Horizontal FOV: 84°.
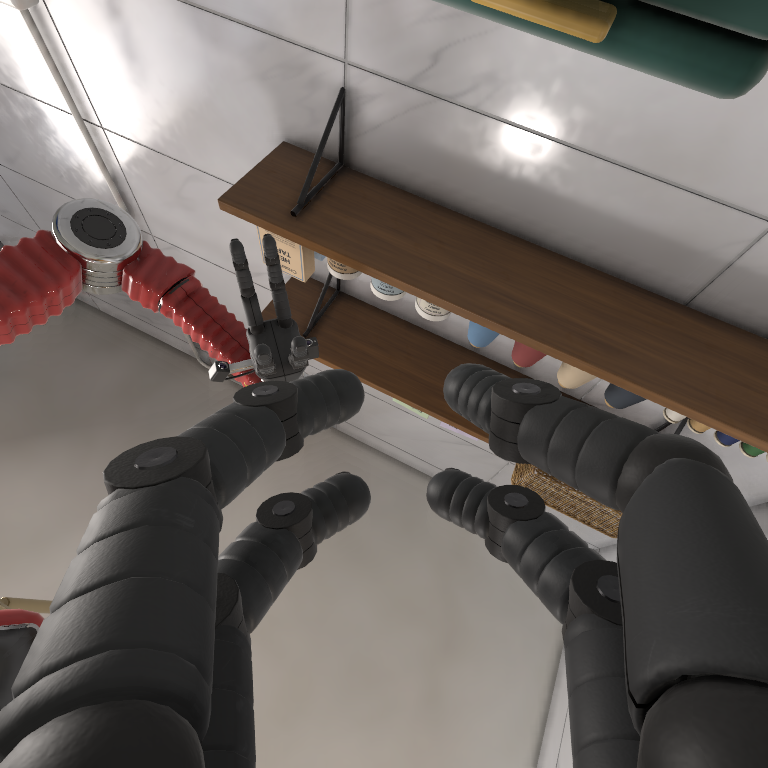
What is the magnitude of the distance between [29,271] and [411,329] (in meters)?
0.677

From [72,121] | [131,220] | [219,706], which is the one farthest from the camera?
[72,121]

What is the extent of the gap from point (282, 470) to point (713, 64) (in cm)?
164.3

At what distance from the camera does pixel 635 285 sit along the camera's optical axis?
26.14 inches

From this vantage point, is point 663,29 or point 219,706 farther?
point 663,29

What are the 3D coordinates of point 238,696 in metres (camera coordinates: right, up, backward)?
(-0.027, -0.057, -0.077)

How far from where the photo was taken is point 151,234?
3.935 ft

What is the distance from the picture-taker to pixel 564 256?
67.9cm

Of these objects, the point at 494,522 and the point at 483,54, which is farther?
the point at 483,54

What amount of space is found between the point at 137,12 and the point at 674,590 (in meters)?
0.988

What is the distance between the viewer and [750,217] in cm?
52.9

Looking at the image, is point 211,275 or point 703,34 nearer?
point 703,34

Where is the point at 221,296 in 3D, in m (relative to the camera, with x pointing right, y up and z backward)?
(-0.497, 0.268, -1.295)

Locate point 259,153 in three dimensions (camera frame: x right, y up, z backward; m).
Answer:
(-0.234, 0.434, -0.797)

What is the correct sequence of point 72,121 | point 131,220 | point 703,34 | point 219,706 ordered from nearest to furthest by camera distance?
point 219,706 → point 703,34 → point 131,220 → point 72,121

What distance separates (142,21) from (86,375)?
144.2cm

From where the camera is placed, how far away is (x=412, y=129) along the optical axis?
2.073 ft

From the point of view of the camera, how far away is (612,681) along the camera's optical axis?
0.074m

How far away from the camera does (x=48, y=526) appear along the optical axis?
1.450m

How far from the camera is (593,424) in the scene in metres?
0.086

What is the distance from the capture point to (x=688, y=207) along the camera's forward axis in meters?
0.551

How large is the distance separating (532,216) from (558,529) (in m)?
0.646

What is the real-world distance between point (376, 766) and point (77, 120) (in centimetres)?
183.9
